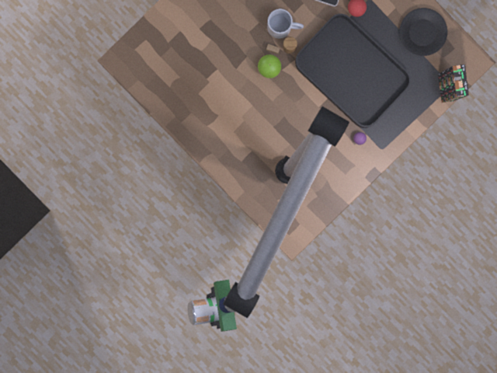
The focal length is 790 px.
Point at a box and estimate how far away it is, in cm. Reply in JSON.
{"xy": [453, 83], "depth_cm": 226.3}
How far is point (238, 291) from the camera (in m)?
1.873
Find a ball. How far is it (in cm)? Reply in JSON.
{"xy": [356, 7], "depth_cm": 237.1}
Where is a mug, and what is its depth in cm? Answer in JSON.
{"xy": [281, 23], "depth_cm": 242.5}
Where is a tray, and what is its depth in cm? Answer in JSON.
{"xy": [352, 71], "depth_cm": 242.5}
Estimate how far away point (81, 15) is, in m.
3.061
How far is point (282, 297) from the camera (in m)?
3.069
